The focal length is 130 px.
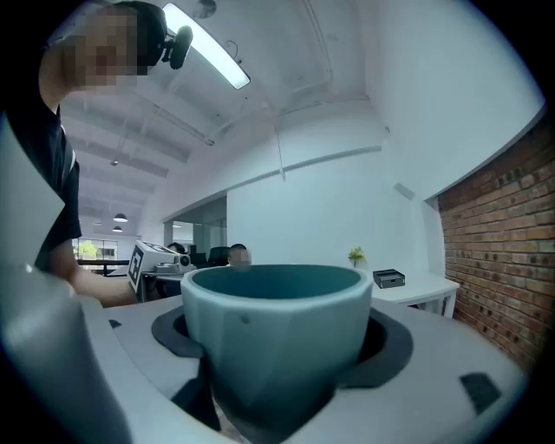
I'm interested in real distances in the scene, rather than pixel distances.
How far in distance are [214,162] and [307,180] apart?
191.8 centimetres

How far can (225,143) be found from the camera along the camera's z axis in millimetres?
2219

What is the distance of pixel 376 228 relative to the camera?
1.136m

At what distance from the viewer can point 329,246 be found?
1.324m

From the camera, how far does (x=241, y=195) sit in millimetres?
1933

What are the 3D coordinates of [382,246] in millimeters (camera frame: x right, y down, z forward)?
(1033, 224, 1090)

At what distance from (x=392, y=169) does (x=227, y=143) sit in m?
2.627

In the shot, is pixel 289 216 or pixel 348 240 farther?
pixel 289 216

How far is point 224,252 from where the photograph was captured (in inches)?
56.49

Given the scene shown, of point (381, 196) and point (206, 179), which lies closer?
point (381, 196)

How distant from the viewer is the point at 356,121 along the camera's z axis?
1238 millimetres

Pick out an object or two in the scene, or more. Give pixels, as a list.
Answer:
- cup (278, 334)

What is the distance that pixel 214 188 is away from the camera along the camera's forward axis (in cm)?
217.9

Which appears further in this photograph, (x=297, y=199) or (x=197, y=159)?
(x=197, y=159)

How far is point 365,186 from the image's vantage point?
1.220 meters

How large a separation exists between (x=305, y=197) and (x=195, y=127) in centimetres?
250.3

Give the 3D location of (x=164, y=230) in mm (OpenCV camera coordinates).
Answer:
(-4147, 222, 3862)

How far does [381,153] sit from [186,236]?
616.9 centimetres
